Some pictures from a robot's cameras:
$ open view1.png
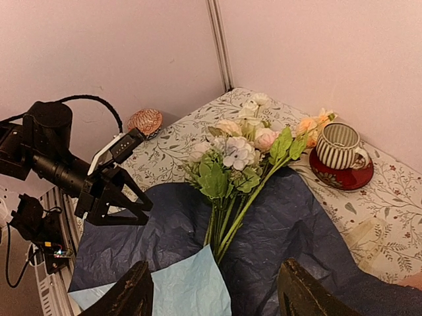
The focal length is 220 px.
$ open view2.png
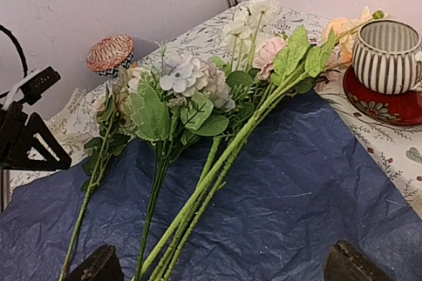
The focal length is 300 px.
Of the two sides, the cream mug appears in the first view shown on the right.
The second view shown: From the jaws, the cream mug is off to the right as seen in the photo.
